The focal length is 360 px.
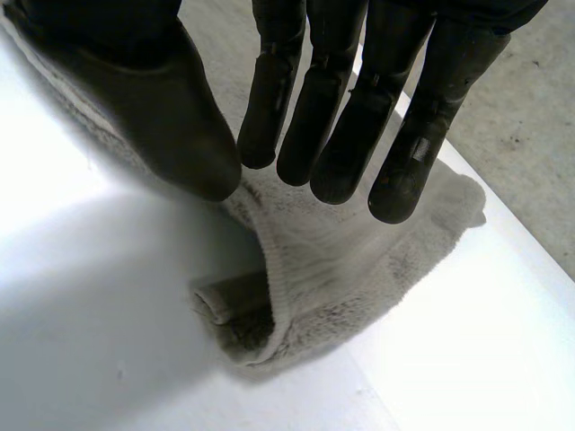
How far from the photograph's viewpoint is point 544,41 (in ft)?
1.747

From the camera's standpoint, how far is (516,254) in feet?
1.623

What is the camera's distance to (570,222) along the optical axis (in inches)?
21.71

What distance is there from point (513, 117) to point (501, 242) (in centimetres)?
22.4

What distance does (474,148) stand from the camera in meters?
0.618

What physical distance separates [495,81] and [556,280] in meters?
0.328

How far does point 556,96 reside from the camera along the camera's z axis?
1.755ft

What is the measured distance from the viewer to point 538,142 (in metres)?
0.559

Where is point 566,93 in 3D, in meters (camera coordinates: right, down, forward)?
(0.424, -0.179, 0.527)

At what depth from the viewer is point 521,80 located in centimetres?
55.9

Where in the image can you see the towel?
[359,270]

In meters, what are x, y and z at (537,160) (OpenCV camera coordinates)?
(0.407, -0.084, 0.563)

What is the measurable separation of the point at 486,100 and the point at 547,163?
0.141 metres

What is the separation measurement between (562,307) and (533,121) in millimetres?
287

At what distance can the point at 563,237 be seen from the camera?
1.837 ft
